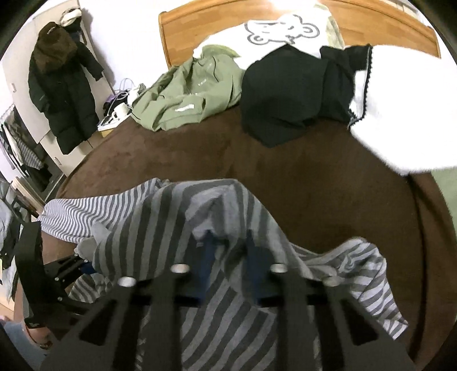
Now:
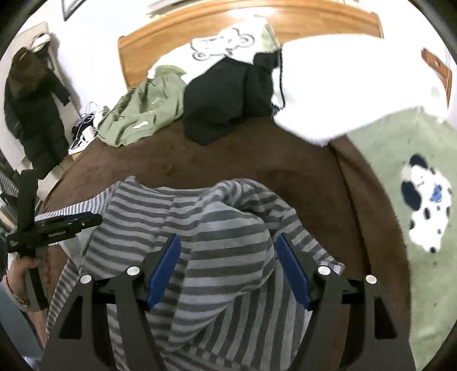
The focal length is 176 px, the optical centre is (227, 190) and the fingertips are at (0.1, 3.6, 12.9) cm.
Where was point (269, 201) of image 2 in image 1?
[367, 251]
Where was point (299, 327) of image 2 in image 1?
out of view
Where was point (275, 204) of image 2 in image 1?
[372, 253]
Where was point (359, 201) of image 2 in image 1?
[432, 256]
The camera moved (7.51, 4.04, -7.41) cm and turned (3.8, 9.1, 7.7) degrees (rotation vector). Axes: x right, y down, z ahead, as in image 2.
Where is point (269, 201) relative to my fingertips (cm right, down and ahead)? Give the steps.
Same point in image 1: (367, 251)
Lens distortion: too large to triangulate
Estimated depth: about 22.5 cm
Right of the camera: about 5.5 cm
Down from the camera: about 1.5 cm
Offset = (right, down, depth) - fingertips = (5.5, 1.5, 22.5) - (0.1, 3.6, 12.9) = (5.4, -2.1, 9.6) cm
Would closing now pinch that exact spot? no
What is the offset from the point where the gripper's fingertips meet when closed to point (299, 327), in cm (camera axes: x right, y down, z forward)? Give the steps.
Same point in image 1: out of view, so can't triangulate
Estimated depth: about 11.9 cm
Right of the camera: about 6.9 cm
Down from the camera: about 13.1 cm
Offset = (right, down, depth) - fingertips = (6.9, 13.1, 11.9) - (0.1, 3.6, 12.9) = (6.8, 9.5, -1.0) cm
Would closing now pinch that exact spot? no
